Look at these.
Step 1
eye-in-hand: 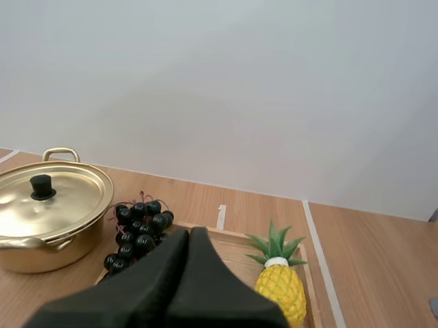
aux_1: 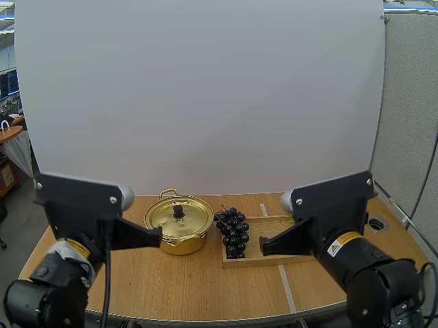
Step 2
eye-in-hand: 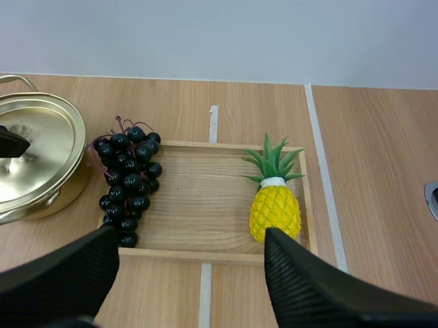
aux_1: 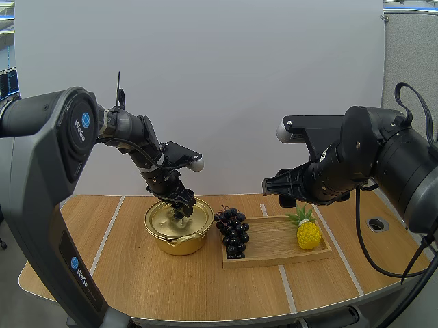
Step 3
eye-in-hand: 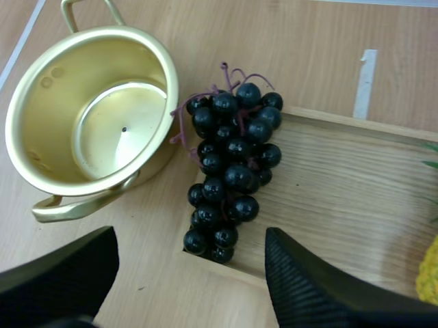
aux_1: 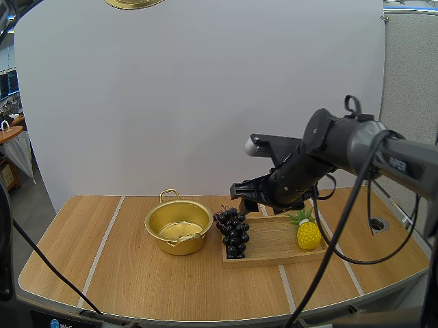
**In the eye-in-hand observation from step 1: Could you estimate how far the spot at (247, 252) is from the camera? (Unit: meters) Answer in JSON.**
{"value_m": 0.395}

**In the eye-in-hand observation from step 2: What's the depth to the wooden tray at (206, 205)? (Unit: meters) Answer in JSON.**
{"value_m": 0.349}

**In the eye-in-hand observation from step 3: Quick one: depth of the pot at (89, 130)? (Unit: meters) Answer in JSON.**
{"value_m": 0.306}

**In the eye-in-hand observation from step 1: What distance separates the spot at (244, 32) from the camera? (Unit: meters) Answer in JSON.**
{"value_m": 0.402}

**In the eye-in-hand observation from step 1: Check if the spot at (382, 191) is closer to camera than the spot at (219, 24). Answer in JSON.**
{"value": false}

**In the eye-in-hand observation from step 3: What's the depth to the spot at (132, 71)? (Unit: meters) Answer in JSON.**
{"value_m": 0.298}

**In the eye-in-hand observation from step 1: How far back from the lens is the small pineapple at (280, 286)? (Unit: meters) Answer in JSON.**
{"value_m": 0.284}

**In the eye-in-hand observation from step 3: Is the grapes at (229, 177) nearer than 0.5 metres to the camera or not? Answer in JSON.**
{"value": true}

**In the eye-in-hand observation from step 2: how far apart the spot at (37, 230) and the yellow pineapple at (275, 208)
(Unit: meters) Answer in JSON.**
{"value_m": 0.300}

